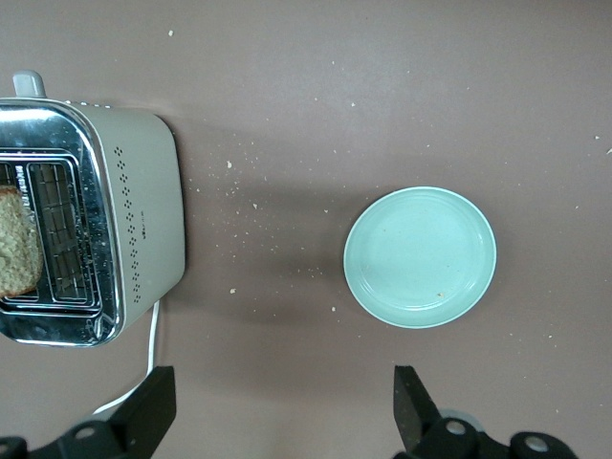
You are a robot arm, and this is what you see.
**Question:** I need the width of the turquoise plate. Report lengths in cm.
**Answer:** 19.9 centimeters

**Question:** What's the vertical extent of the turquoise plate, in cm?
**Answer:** 1.6 centimeters

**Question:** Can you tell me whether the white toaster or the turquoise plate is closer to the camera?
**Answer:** the white toaster

